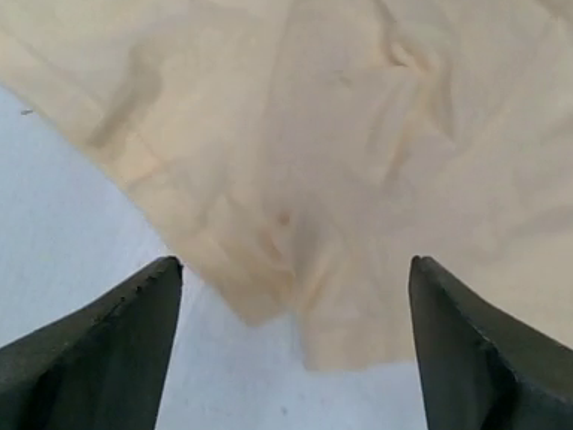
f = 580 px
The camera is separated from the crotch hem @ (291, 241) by 25 cm.
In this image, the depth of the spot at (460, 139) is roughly 24 cm.
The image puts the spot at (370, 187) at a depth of 24 cm.
